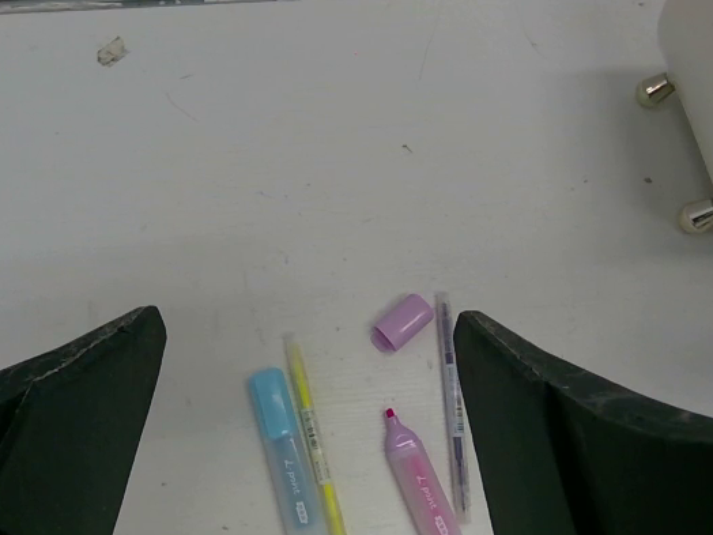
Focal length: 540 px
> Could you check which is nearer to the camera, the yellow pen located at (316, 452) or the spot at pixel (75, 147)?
It's the yellow pen located at (316, 452).
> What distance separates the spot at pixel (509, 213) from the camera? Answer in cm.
The spot at pixel (509, 213) sits about 43.3 centimetres away.
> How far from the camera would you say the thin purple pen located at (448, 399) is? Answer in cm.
Depth: 37.1 centimetres.
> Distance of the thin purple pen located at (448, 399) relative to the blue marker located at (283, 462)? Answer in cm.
Around 11.9 centimetres, point to point.
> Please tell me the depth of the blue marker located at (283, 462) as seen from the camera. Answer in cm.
The camera is 33.6 centimetres from the blue marker located at (283, 462).
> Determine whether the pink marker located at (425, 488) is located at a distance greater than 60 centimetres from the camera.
no
